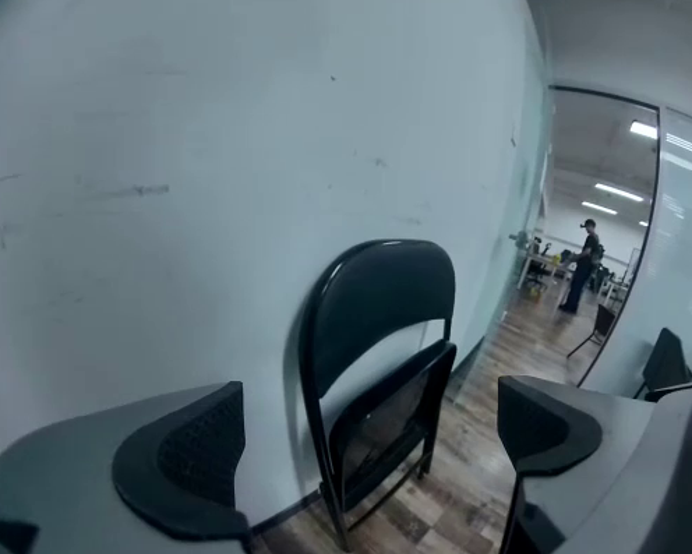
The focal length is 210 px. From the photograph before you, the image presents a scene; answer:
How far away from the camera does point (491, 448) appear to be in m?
0.754

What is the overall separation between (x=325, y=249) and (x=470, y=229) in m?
0.533

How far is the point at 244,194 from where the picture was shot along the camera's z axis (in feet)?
0.657

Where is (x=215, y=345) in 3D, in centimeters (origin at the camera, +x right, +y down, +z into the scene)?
(-15.7, 8.0, 22.8)

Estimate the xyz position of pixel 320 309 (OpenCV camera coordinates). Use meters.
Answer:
(-0.032, 0.039, 0.254)

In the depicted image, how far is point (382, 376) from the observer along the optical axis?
1.718ft

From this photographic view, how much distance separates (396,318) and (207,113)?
383 millimetres

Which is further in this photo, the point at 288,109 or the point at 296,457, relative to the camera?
the point at 296,457

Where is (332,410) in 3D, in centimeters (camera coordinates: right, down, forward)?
(-3.4, 29.4, 41.8)

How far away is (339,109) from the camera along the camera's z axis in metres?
0.223

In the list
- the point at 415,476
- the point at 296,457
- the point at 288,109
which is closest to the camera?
the point at 288,109

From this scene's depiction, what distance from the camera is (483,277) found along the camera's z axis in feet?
2.902

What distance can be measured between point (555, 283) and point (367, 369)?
5.632 metres

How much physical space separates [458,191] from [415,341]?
433 millimetres

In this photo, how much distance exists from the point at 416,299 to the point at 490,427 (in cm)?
116.3

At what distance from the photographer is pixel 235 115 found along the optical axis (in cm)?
16.5

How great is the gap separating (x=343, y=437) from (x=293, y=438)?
15.7 centimetres

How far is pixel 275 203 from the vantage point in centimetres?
22.3

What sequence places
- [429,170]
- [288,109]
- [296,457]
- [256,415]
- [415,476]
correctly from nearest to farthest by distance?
1. [288,109]
2. [256,415]
3. [429,170]
4. [296,457]
5. [415,476]

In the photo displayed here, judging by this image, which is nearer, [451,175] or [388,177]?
[388,177]

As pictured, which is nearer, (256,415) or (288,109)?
(288,109)

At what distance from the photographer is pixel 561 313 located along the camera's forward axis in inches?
98.55

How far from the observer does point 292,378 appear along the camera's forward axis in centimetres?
32.2
